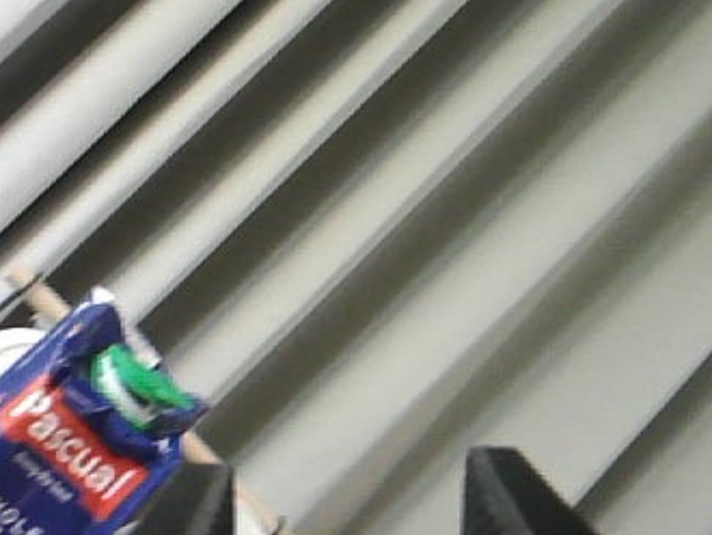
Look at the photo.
* **direct distance the milk @ (33, 482)–the point at (402, 134) (inches):** 22
* **distance camera to the milk @ (33, 482) (inches):** 13
* **point-to-point distance the point at (171, 294)–the point at (436, 236) (inches):** 9
* **the point at (452, 316) z distance from camera (inches):** 34
* **camera range to the point at (480, 287) (inches):** 34
* **the point at (497, 415) depth (inches):** 36
